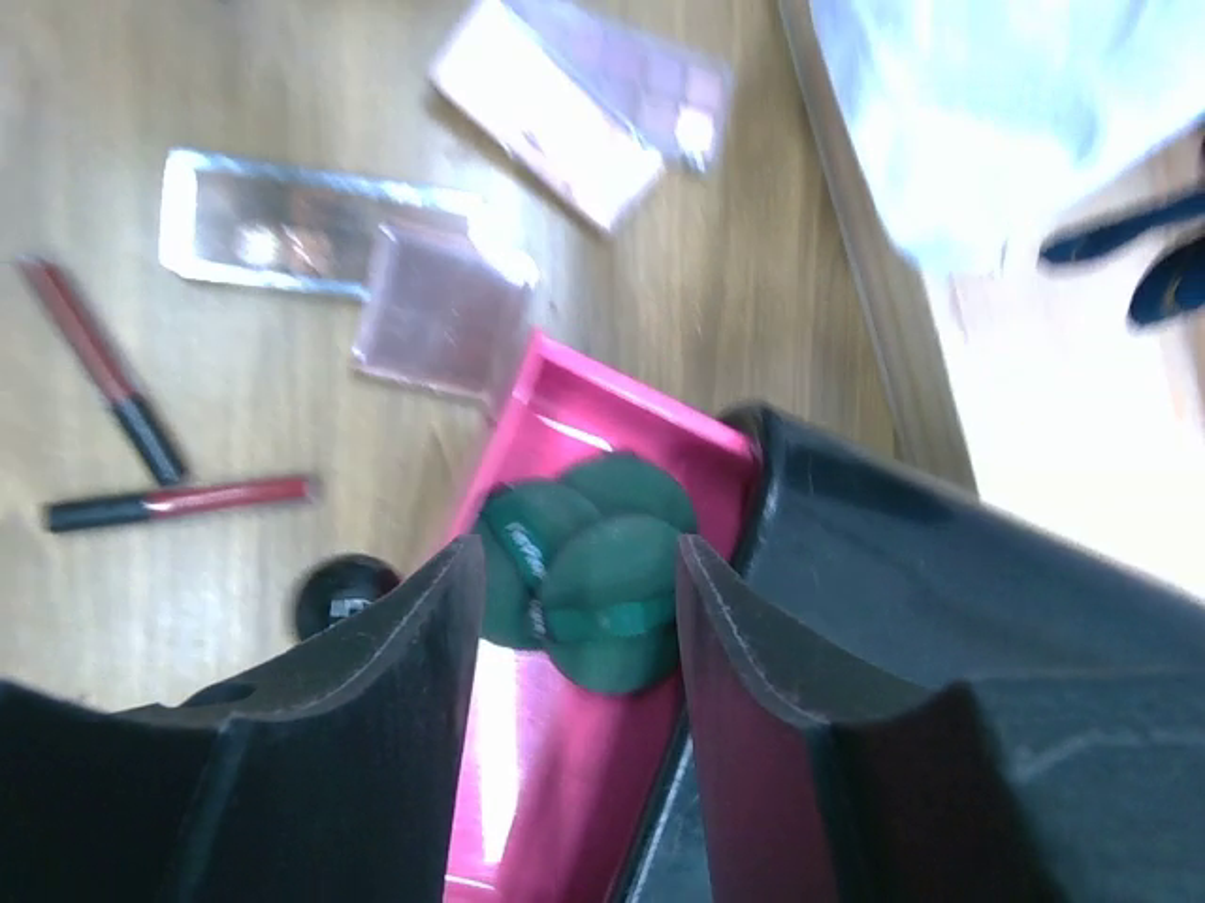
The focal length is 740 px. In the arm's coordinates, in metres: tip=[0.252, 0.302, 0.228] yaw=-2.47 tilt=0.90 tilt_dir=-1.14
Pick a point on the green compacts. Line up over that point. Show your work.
Green compacts: at (595, 567)
Spot straight below the gripper: (524, 525)
Offset right in the image ≈ 0.018 m
Offset up in the image ≈ -0.012 m
Image right, in the arm's axes = (cos(yaw), sin(yaw)) = (cos(-2.47), sin(-2.47)) = (-0.783, -0.622)
Image up, in the arm's axes = (-sin(yaw), cos(yaw)) = (0.622, -0.783)
Move = offset right × image right + offset up × image up = 0.018 × (-0.783, -0.622) + (-0.012) × (0.622, -0.783) = (-0.022, -0.002) m
Target = tip + move = (0.252, 0.302) + (-0.022, -0.002) = (0.230, 0.300) m
Distance to move = √((-0.022)² + (-0.002)²) = 0.022 m
Already lined up (within 0.02 m)? 0.022 ≥ 0.02, so no
